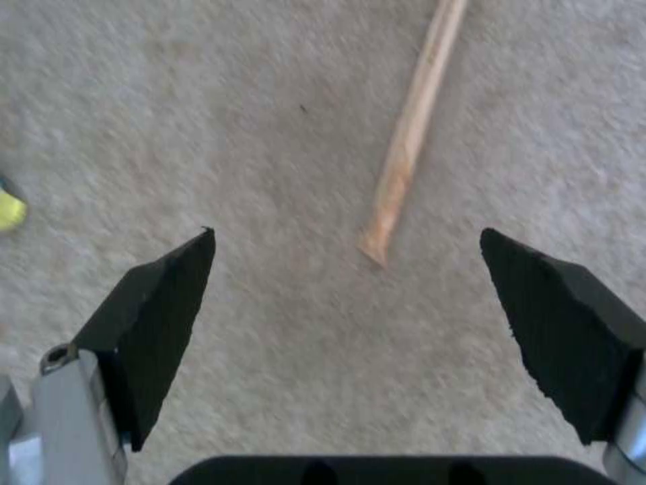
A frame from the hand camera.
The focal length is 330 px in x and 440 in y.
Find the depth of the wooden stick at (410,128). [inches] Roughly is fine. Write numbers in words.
Nine inches
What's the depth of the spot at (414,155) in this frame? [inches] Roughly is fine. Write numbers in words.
Nine inches
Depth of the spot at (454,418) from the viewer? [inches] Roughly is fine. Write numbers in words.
Nine inches
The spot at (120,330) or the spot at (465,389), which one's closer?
The spot at (120,330)
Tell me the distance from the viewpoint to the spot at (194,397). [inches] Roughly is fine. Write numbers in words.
Ten inches
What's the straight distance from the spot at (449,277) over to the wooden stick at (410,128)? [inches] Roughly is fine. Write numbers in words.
Three inches
